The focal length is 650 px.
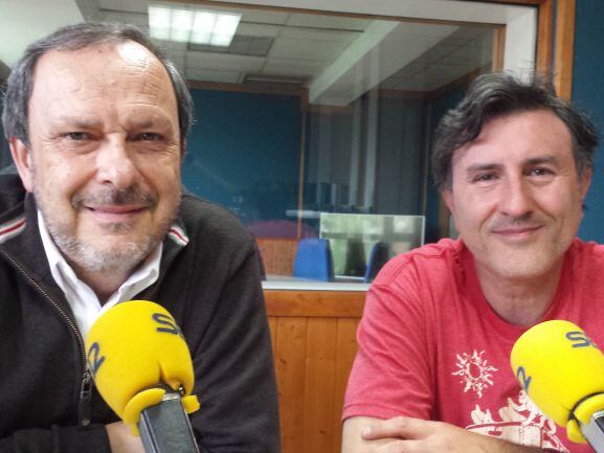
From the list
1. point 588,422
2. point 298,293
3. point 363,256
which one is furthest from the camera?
point 363,256

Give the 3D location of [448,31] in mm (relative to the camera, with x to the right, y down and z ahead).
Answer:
(734, -976, 3251)

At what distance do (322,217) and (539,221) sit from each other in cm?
233

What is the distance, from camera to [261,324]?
52.8 inches

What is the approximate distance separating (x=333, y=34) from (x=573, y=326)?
318 centimetres

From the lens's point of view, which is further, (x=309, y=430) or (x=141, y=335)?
(x=309, y=430)

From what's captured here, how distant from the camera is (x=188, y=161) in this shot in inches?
138

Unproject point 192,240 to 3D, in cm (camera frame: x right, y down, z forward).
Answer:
(-23, 3, 138)

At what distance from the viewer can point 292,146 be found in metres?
3.92

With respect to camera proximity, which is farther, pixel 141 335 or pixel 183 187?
pixel 183 187

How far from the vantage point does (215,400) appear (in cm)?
123

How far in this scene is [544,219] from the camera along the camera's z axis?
1.34 metres

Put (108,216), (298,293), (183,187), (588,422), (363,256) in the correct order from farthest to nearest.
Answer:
(363,256) → (298,293) → (183,187) → (108,216) → (588,422)

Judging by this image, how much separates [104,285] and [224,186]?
2300 millimetres

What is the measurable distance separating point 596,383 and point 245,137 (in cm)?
304

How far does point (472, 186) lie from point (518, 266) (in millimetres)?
193

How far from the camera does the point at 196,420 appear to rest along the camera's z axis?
1.22m

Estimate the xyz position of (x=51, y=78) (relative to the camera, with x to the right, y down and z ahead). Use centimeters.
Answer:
(-46, -27, 118)

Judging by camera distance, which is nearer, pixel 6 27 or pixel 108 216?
pixel 108 216

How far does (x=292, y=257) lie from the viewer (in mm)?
3330

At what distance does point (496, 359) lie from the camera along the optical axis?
1329mm

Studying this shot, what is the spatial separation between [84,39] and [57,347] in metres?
0.58

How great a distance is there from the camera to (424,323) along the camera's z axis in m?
1.36
